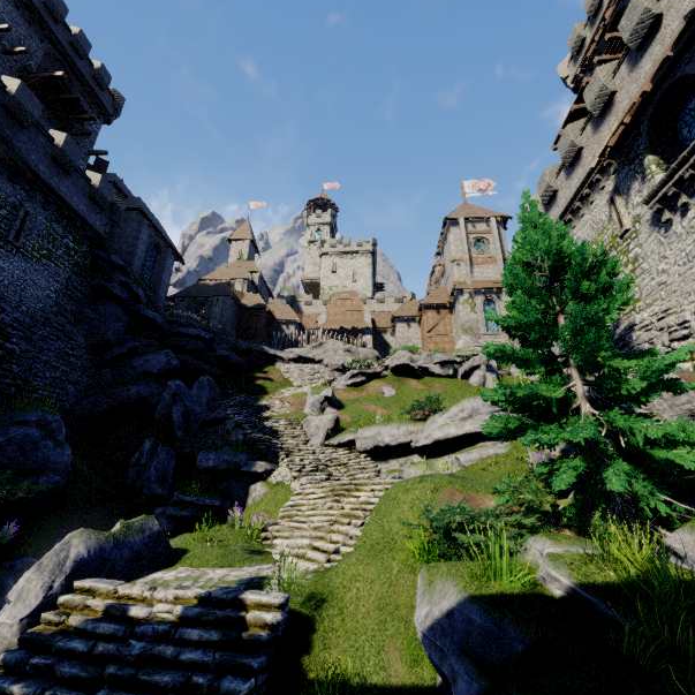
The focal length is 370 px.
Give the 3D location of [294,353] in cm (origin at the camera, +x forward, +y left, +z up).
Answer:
(3365, 485, -48)

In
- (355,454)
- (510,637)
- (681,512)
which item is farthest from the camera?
(355,454)

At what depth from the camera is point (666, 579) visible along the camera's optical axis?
159 inches

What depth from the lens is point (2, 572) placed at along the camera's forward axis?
10.3 m

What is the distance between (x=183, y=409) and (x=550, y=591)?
20892 millimetres

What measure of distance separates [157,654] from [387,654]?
3.49 m

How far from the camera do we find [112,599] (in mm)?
6511

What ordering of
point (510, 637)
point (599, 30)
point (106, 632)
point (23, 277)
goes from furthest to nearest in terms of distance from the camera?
point (599, 30), point (23, 277), point (106, 632), point (510, 637)

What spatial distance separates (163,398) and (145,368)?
394 cm

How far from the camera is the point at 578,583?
4552 mm

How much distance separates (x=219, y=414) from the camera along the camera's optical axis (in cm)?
1950

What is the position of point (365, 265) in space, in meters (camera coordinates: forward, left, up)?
(70.37, -3.51, 15.75)

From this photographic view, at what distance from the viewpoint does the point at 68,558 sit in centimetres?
691

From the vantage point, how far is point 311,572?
8.23 metres

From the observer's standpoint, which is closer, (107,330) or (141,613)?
(141,613)

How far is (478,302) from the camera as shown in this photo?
37.1 metres

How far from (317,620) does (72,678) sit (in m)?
3.60

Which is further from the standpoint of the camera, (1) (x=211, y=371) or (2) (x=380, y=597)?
(1) (x=211, y=371)

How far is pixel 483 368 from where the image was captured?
2641cm

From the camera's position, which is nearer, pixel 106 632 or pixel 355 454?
pixel 106 632

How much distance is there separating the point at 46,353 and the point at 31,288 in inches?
141

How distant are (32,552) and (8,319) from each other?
12340 millimetres

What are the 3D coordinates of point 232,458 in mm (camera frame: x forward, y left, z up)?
(16175, 5040, -4813)
